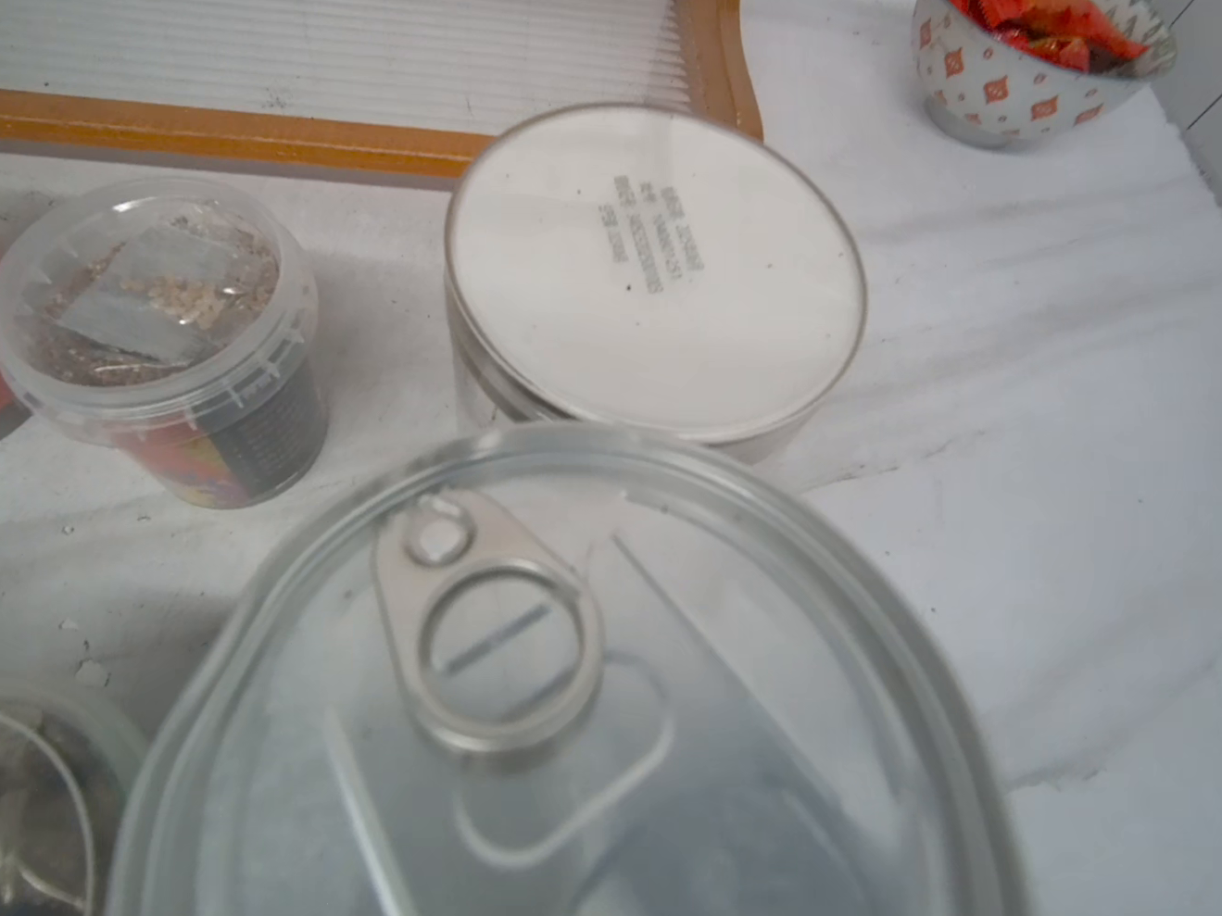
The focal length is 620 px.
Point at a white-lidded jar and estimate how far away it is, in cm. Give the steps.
Location: (655, 264)
Edges: (446, 249), (865, 305)
Size in pixels = sqrt((865 - 446)^2 + (305 - 249)^2) = 423 px
Physical size: about 8.4 cm
Distance from the camera = focal length * physical size / size in pixels = 620 * 8.4 / 423 = 12.3 cm
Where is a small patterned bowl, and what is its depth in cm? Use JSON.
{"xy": [1001, 97], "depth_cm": 29.2}
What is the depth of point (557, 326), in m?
0.117
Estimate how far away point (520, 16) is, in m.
0.339
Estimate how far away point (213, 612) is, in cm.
17.7
